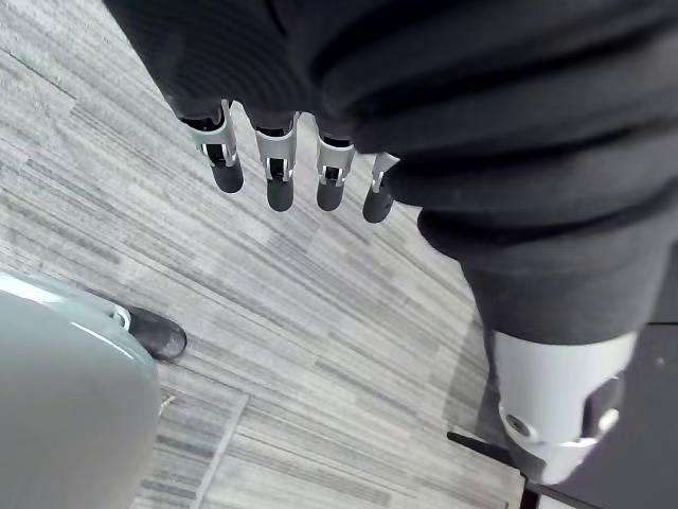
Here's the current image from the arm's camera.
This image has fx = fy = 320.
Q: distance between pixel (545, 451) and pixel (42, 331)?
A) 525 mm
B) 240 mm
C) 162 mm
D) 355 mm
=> B
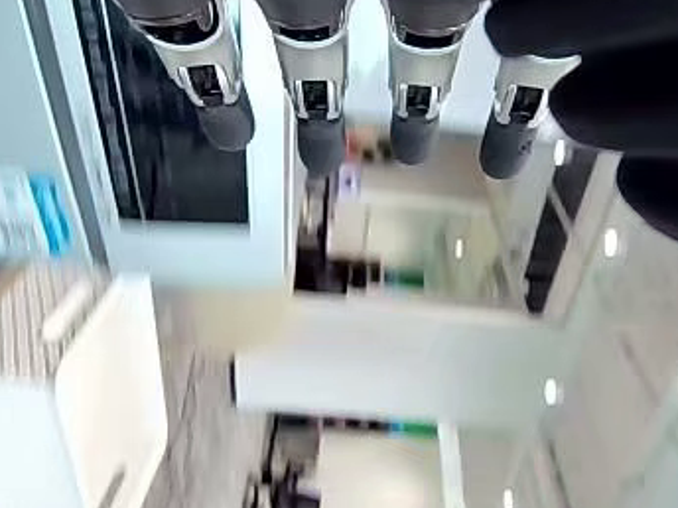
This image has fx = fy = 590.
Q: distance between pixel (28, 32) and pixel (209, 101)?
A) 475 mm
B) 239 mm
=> B
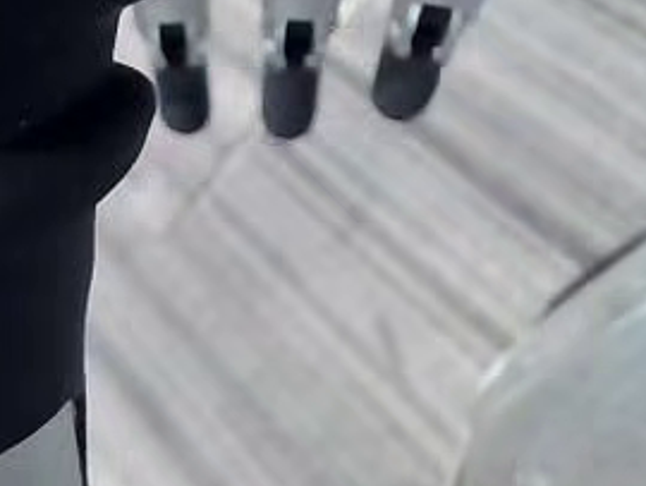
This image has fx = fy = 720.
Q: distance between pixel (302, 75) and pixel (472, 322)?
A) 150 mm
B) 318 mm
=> B
